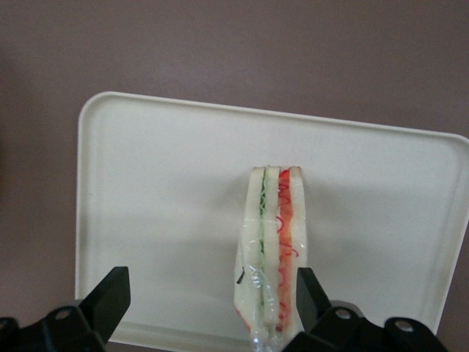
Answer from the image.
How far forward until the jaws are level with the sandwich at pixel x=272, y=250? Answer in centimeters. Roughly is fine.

approximately 5 centimetres

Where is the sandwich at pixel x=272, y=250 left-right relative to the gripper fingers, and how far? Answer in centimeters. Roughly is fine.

4 centimetres to the right

